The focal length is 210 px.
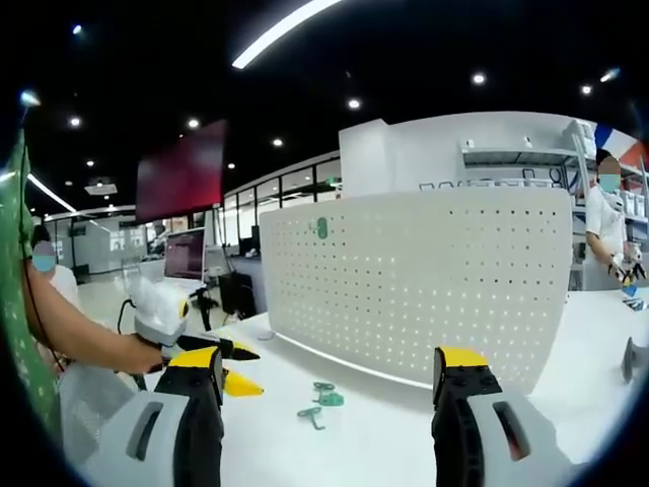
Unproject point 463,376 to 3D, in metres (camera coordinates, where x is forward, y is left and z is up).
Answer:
(0.067, -0.059, -0.054)

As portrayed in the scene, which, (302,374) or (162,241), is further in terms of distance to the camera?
(162,241)

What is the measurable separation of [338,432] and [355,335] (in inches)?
8.43

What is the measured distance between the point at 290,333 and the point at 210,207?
514 millimetres

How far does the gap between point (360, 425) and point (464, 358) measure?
0.295 m

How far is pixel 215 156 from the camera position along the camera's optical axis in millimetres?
652

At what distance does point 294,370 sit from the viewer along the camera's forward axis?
43.5 centimetres

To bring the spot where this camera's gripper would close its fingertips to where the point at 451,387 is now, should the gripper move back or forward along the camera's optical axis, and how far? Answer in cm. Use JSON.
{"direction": "back", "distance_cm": 6.5}

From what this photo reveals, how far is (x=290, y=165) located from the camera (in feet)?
14.747

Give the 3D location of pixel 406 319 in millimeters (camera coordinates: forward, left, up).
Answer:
(353, -140, -122)

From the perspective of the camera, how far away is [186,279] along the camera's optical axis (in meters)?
0.796

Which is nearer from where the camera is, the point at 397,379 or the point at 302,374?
the point at 397,379

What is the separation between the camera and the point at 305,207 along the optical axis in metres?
0.473

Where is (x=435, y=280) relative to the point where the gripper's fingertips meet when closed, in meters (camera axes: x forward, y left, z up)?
(0.187, -0.163, 0.008)

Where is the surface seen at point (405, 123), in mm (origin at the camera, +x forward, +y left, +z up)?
(2483, -1082, 1794)

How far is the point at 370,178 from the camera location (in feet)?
8.771

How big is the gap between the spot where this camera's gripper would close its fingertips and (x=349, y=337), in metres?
0.341

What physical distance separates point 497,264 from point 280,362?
19.71 inches

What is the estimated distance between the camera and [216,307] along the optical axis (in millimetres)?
2978

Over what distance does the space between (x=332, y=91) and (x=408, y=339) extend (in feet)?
10.605

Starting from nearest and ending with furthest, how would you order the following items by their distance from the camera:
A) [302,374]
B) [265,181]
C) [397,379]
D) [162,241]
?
[397,379]
[302,374]
[162,241]
[265,181]

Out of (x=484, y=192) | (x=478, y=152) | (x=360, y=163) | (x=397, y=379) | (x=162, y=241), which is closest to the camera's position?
(x=484, y=192)

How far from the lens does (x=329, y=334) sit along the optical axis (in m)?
0.476

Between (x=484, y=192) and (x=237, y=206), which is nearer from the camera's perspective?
(x=484, y=192)

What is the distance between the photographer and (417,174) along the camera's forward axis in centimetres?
250.8

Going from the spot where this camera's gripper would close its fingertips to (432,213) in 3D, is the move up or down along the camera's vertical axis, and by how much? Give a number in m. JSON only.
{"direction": "up", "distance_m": 0.114}

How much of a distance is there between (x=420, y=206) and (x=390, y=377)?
0.345m
